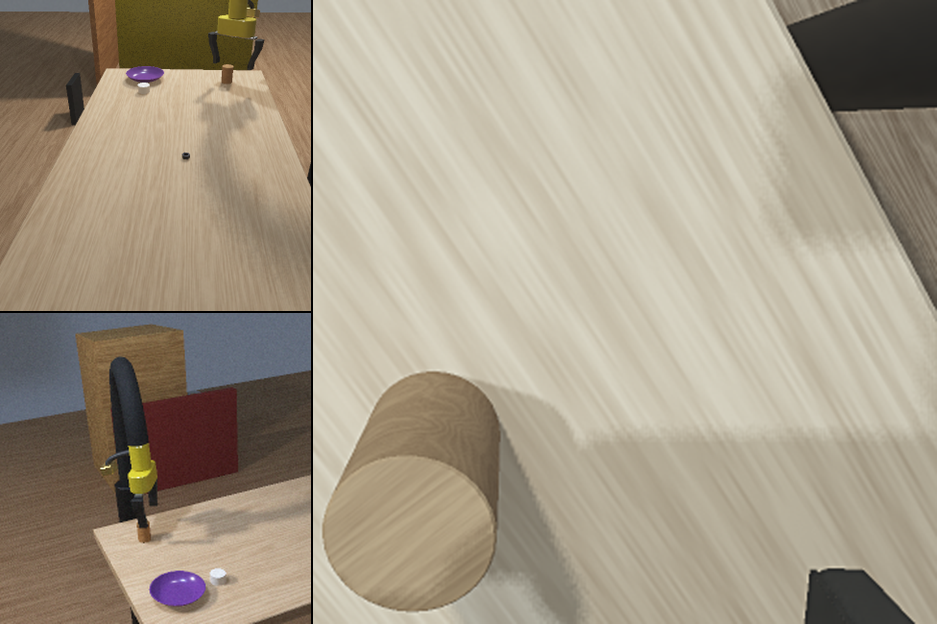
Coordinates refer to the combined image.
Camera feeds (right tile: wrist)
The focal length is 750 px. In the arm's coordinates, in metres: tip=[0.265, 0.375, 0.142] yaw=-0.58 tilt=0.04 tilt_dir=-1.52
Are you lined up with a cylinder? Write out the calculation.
Cylinder: at (417, 496)
Where the gripper would land: (519, 472)
Offset right in the image: about -0.021 m
Offset up in the image: about 0.021 m (measured in the arm's xy plane; from this camera angle, the point appears below the landing spot)
Image right, in the arm's axes = (cos(yaw), sin(yaw)) = (cos(-0.58), sin(-0.58)) = (0.836, -0.548)
Image up, in the arm's axes = (-sin(yaw), cos(yaw)) = (0.548, 0.836)
Move = offset right * image right + offset up * image up = -0.021 * (0.836, -0.548) + 0.021 * (0.548, 0.836) = (-0.006, 0.029) m
New position = tip + move = (0.265, 0.375) + (-0.006, 0.029) = (0.259, 0.404) m
Distance to move = sqrt((-0.006)^2 + 0.029^2) = 0.030 m
Lined up (within 0.02 m)? 0.030 >= 0.02, so no
